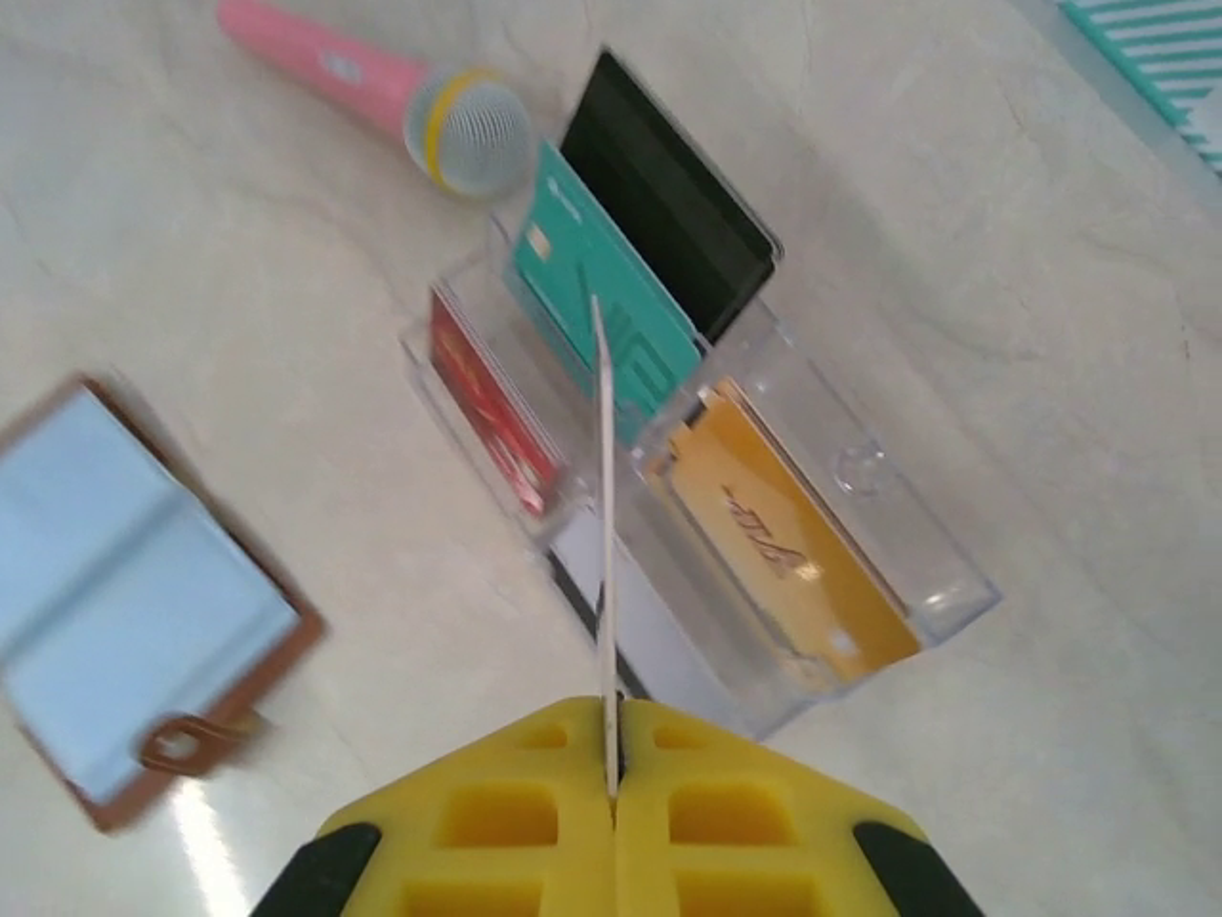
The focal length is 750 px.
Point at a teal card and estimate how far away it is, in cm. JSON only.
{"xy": [611, 306], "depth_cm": 24.9}
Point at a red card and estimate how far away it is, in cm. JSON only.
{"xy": [493, 413], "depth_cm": 28.4}
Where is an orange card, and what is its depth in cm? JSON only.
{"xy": [785, 537], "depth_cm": 21.6}
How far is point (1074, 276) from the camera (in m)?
0.340
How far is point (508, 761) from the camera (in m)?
0.074
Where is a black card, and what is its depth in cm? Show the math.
Pixel: (678, 191)
Endpoints: (620, 228), (702, 158)
Span in pixels = √((702 − 620)² + (228 − 158)²) = 108 px
Actual span ≈ 3.4 cm
Depth = focal length × actual span ÷ span in pixels = 750 × 3.4 ÷ 108 = 23.6 cm
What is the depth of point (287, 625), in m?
0.290
